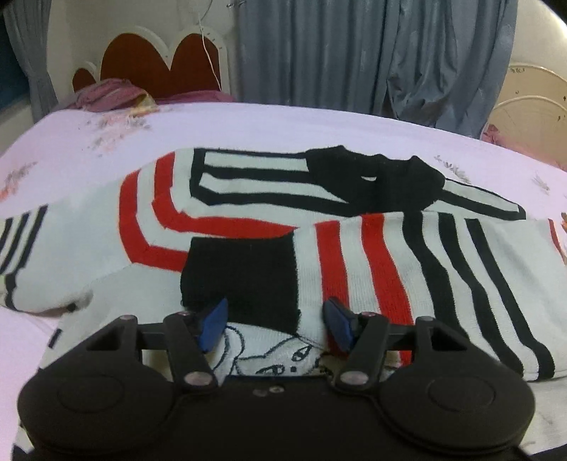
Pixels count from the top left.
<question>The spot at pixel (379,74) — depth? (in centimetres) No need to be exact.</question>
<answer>Approximately 107 cm.</answer>
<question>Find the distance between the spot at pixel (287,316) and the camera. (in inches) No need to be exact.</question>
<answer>Approximately 6 in.</answer>
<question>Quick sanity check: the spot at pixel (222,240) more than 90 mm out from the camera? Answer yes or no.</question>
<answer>yes</answer>
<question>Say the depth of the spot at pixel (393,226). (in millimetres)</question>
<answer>Depth: 193 mm.</answer>
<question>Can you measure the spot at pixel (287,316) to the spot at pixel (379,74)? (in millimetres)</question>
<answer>Just about 1375 mm.</answer>
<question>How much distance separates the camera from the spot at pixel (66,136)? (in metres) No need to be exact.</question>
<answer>The camera is 0.38 m from the spot at pixel (66,136).</answer>
